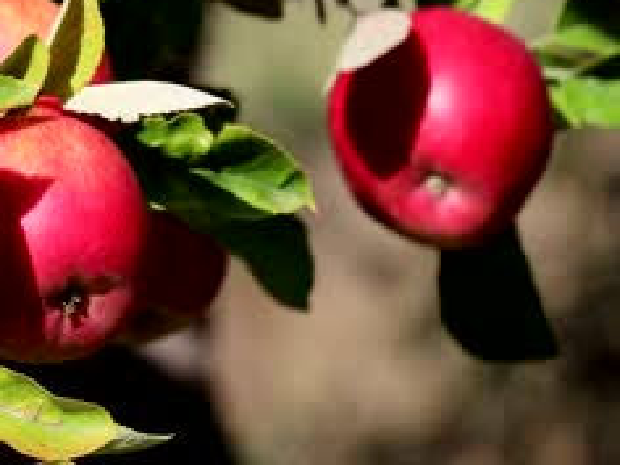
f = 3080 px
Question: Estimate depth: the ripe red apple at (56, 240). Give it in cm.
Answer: 84.3

